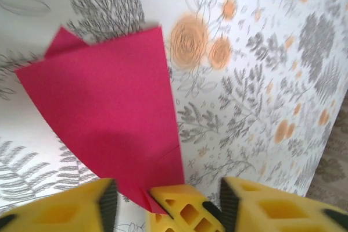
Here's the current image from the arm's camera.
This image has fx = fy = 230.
Which direction and how far sideways to align the fingertips with the paper at pixel (x=110, y=105) in inches? Answer: Left 1.4 inches.
Teleop check — nudging the hand 1.4 inches forward, would it still be short of the paper at pixel (x=110, y=105)? Answer: Yes.
